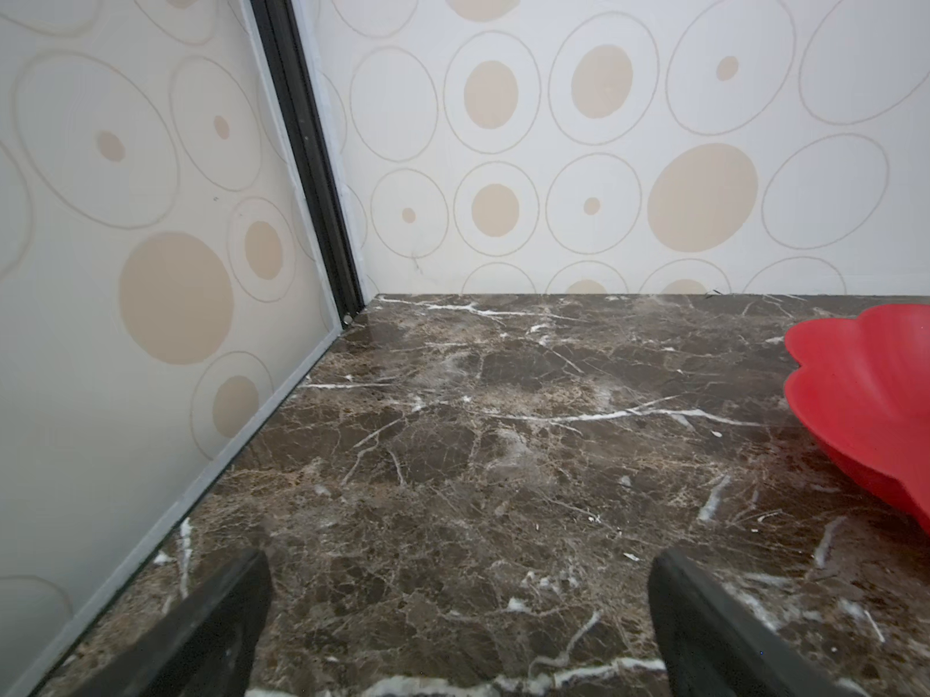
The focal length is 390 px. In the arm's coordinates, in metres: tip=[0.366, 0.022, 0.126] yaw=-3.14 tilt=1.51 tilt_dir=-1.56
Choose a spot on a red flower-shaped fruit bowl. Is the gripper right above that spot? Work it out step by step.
Red flower-shaped fruit bowl: at (903, 390)
Where the gripper would land: below the image
Offset right in the image ≈ 0.313 m
Offset up in the image ≈ 0.173 m
Image right, in the arm's axes = (cos(yaw), sin(yaw)) = (cos(-3.14), sin(-3.14)) = (-1.000, -0.002)
Image up, in the arm's axes = (-sin(yaw), cos(yaw)) = (0.002, -1.000)
Move = offset right · image right + offset up · image up = 0.313 · (-1.000, -0.002) + 0.173 · (0.002, -1.000) = (-0.313, -0.174) m
Goal = tip + move = (0.366, 0.022) + (-0.313, -0.174) = (0.053, -0.152) m
Distance to move = √((-0.313)² + (-0.174)²) = 0.358 m
Lined up (within 0.02 m)? 0.358 ≥ 0.02, so no
